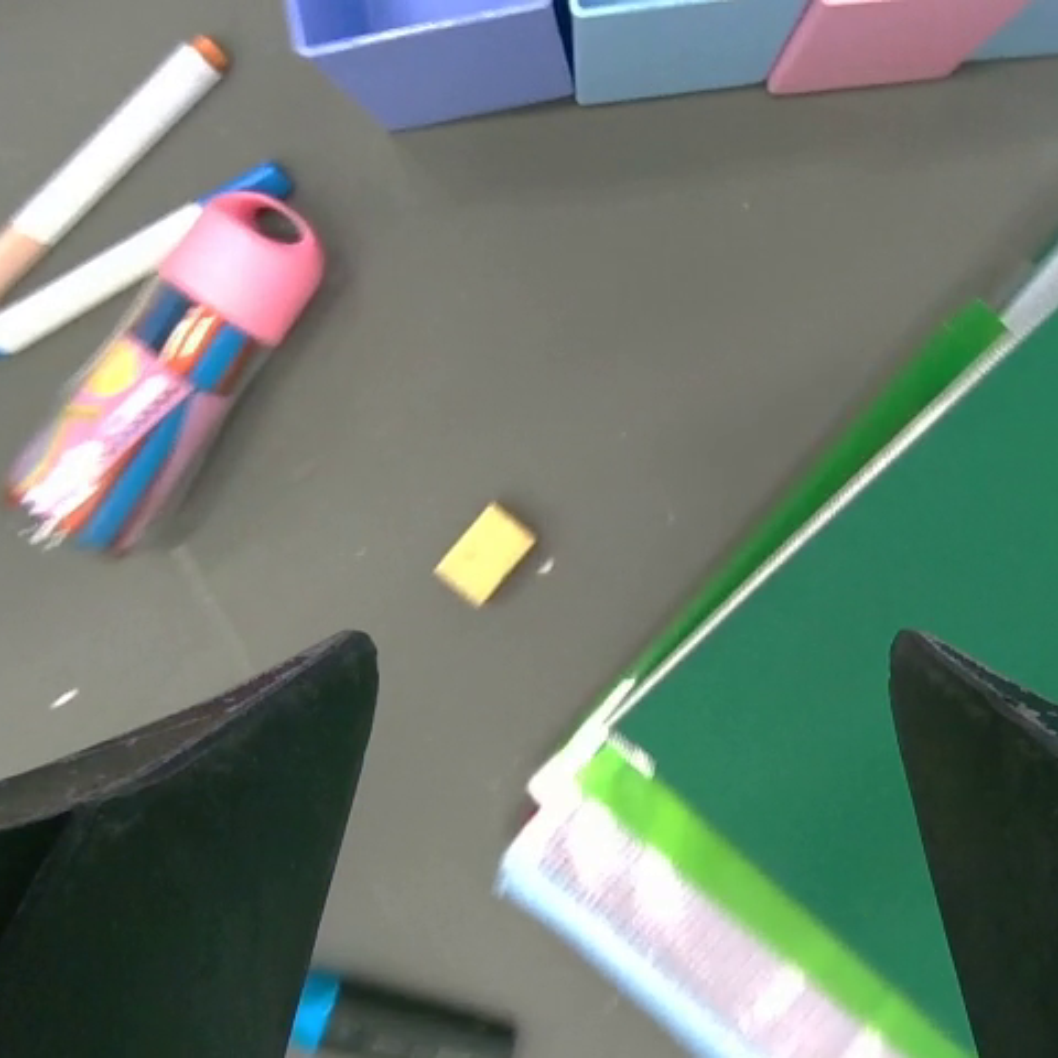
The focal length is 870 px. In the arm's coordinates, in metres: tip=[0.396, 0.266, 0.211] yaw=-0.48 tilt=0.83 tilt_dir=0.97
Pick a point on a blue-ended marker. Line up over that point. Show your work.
Blue-ended marker: pixel (7, 331)
Going straight down, the gripper lands at: (572, 563)
Gap right in the picture ≈ -0.198 m
Gap up in the picture ≈ 0.081 m
Picture right, in the arm's axes = (cos(yaw), sin(yaw)) = (cos(-0.48), sin(-0.48)) = (0.887, -0.462)
Picture up, in the arm's axes = (-sin(yaw), cos(yaw)) = (0.462, 0.887)
Move = gap right * picture right + gap up * picture up = -0.198 * (0.887, -0.462) + 0.081 * (0.462, 0.887) = (-0.138, 0.163) m
New position = tip + move = (0.396, 0.266) + (-0.138, 0.163) = (0.258, 0.429) m
Distance to move = sqrt((-0.138)^2 + 0.163^2) = 0.214 m
Lined up before the move (within 0.02 m)? 0.214 >= 0.02, so no
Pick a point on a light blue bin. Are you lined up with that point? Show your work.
Light blue bin: pixel (1032, 31)
Going straight down, the gripper lands at: (572, 563)
Gap right in the picture ≈ 0.160 m
Gap up in the picture ≈ 0.194 m
Picture right, in the arm's axes = (cos(yaw), sin(yaw)) = (cos(-0.48), sin(-0.48)) = (0.887, -0.462)
Picture up, in the arm's axes = (-sin(yaw), cos(yaw)) = (0.462, 0.887)
Move = gap right * picture right + gap up * picture up = 0.160 * (0.887, -0.462) + 0.194 * (0.462, 0.887) = (0.232, 0.098) m
New position = tip + move = (0.396, 0.266) + (0.232, 0.098) = (0.628, 0.364) m
Distance to move = sqrt(0.232^2 + 0.098^2) = 0.252 m
Lined up (within 0.02 m)? 0.252 >= 0.02, so no
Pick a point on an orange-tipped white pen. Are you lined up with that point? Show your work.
Orange-tipped white pen: pixel (195, 67)
Going straight down, the gripper lands at: (572, 563)
Gap right in the picture ≈ -0.133 m
Gap up in the picture ≈ 0.173 m
Picture right, in the arm's axes = (cos(yaw), sin(yaw)) = (cos(-0.48), sin(-0.48)) = (0.887, -0.462)
Picture up, in the arm's axes = (-sin(yaw), cos(yaw)) = (0.462, 0.887)
Move = gap right * picture right + gap up * picture up = -0.133 * (0.887, -0.462) + 0.173 * (0.462, 0.887) = (-0.038, 0.215) m
New position = tip + move = (0.396, 0.266) + (-0.038, 0.215) = (0.358, 0.481) m
Distance to move = sqrt((-0.038)^2 + 0.215^2) = 0.218 m
Lined up (within 0.02 m)? 0.218 >= 0.02, so no
